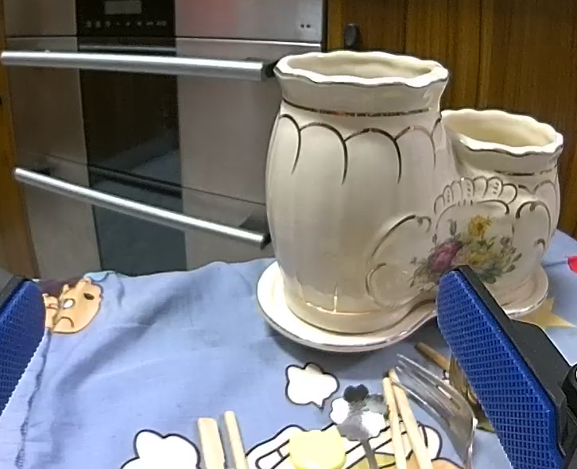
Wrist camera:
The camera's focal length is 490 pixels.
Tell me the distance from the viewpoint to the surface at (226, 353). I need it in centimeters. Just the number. 26.1
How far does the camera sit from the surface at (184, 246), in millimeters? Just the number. 719
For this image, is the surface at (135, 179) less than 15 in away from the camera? No
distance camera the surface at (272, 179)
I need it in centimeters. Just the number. 23.4
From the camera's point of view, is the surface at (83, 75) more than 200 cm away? No
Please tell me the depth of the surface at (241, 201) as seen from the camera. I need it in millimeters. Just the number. 646
